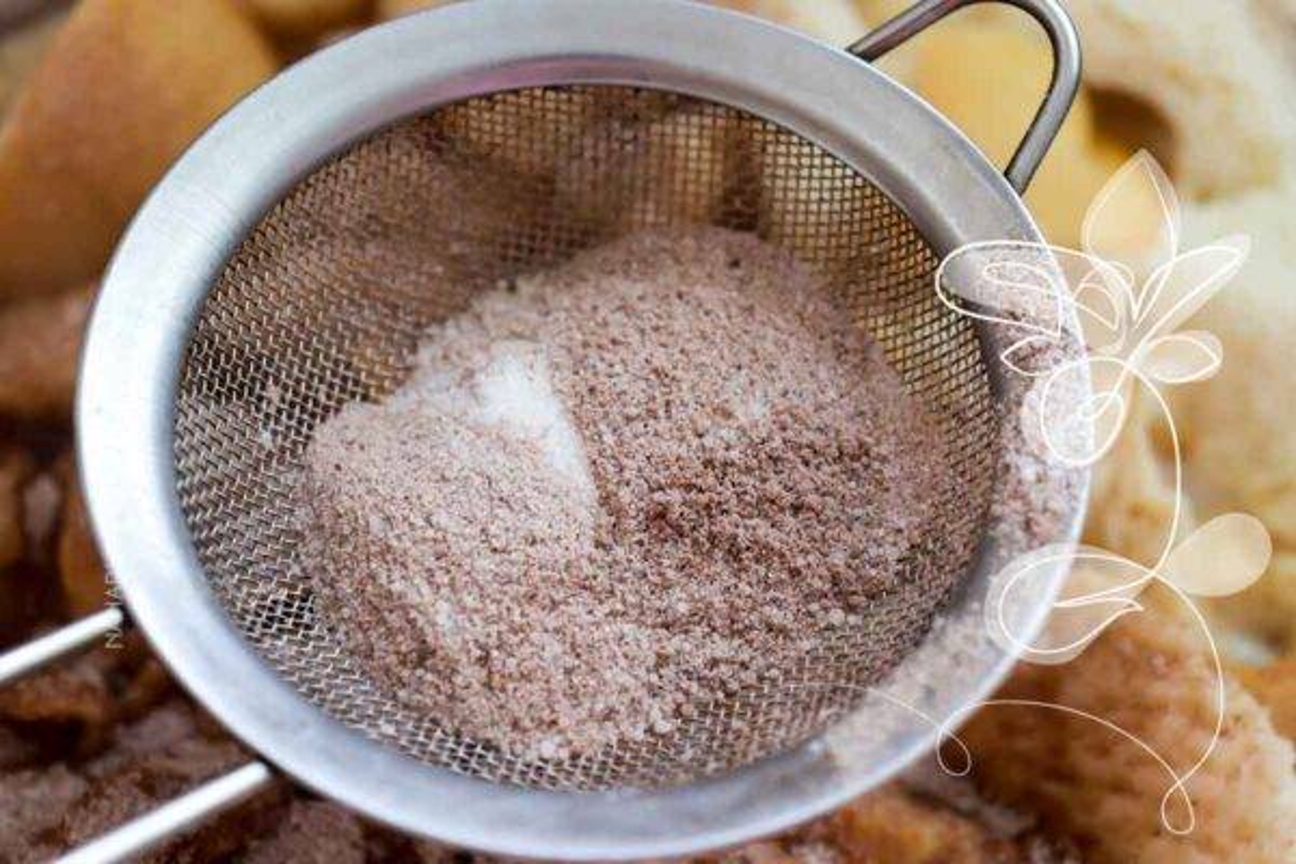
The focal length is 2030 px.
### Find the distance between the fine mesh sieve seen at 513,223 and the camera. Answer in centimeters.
roughly 22 centimetres

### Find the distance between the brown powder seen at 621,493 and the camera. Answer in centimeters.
roughly 19 centimetres

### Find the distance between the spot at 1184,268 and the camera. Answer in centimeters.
roughly 21 centimetres

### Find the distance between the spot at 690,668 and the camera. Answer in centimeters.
roughly 19 centimetres

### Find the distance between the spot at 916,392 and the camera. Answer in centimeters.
roughly 20 centimetres

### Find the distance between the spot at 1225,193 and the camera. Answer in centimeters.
roughly 22 centimetres

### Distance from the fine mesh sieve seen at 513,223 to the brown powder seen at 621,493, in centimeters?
roughly 4 centimetres

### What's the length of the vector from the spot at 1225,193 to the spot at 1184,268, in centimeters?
roughly 1 centimetre

